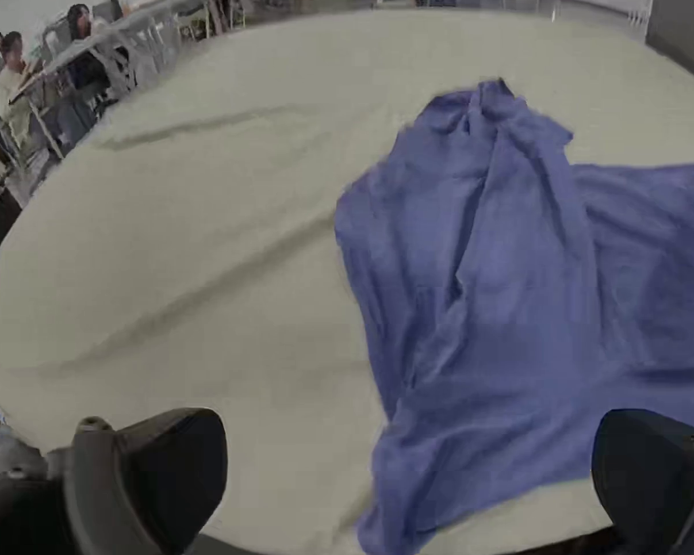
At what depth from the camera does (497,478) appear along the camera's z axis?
0.567 ft

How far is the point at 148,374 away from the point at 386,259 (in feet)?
0.80

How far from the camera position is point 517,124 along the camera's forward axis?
348mm

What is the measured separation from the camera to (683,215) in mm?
234

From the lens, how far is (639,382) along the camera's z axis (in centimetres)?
17.6

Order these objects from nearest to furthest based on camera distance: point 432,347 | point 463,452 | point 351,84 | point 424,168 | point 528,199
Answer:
1. point 463,452
2. point 432,347
3. point 528,199
4. point 424,168
5. point 351,84

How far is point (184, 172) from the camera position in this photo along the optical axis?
43.8 cm

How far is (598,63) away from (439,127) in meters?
0.62

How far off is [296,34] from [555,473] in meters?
1.17

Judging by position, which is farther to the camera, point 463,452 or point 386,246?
point 386,246

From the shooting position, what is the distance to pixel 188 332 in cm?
28.0

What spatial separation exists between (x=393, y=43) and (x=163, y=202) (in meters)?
0.64

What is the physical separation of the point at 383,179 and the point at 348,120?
16.1 centimetres

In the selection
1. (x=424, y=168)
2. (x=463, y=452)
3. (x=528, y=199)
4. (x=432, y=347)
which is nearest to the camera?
(x=463, y=452)

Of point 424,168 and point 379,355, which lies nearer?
point 379,355

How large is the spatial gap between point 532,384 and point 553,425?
3.4cm

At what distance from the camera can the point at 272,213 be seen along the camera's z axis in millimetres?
347

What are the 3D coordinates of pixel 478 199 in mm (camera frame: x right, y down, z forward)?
(127, -75, 293)

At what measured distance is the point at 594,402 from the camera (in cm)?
17.9

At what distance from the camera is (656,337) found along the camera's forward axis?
0.618 ft

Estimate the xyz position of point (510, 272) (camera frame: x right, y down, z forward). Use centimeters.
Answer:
(13.2, -0.2, 24.3)

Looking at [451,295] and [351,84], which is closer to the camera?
[451,295]

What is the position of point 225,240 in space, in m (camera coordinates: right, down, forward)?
(-0.130, -0.037, 0.336)
